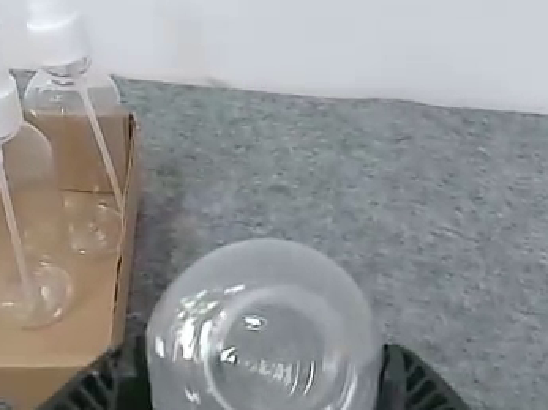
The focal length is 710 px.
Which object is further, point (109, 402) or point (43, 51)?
point (43, 51)

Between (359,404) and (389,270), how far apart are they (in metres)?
0.242

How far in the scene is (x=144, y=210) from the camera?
386 millimetres

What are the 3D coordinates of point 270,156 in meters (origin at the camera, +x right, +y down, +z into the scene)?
(-0.002, -0.029, 0.425)

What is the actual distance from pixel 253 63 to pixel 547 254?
0.220 m

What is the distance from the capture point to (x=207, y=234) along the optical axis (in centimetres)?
37.5

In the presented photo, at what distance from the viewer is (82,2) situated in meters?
0.451

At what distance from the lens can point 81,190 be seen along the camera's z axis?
1.232 feet

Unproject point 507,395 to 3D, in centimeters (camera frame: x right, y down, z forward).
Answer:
(10.3, 8.4, 31.3)

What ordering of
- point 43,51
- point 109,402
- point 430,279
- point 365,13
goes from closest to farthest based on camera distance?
point 109,402 < point 43,51 < point 430,279 < point 365,13

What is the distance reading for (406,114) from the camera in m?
0.463

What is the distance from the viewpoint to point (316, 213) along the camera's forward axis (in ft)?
1.282

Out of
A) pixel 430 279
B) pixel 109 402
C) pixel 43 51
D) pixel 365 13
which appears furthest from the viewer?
pixel 365 13

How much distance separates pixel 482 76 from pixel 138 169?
23.5 centimetres

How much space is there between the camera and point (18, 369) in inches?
9.87

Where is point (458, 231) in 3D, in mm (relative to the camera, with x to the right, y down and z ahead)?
(100, 14, 387)

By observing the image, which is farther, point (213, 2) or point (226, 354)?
point (213, 2)

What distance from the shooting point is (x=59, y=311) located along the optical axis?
328 mm

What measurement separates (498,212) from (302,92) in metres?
0.157

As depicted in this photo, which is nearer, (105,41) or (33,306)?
(33,306)

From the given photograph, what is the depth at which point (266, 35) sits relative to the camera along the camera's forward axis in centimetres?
45.8

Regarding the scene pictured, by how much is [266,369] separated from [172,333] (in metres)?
0.018
